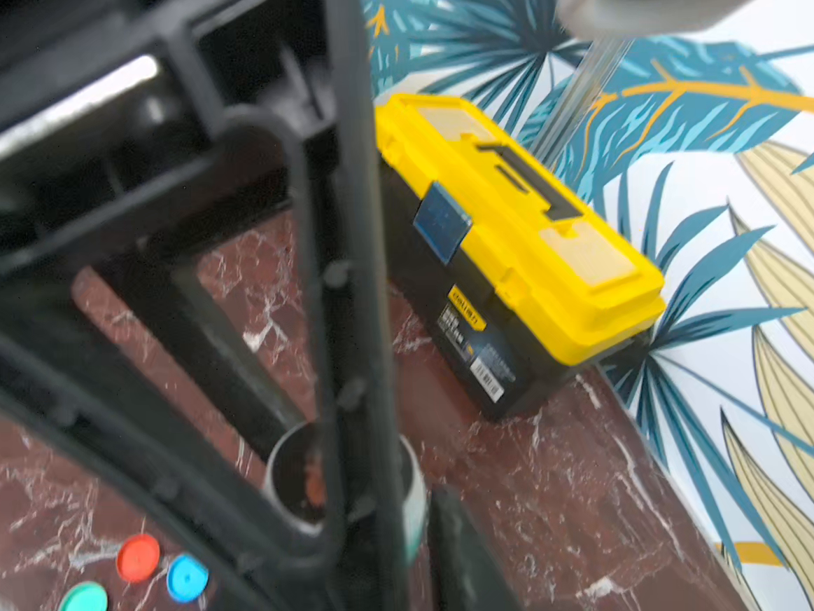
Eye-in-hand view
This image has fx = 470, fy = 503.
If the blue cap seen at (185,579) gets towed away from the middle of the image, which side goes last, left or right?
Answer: right
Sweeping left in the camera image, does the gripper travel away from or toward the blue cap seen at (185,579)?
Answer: toward
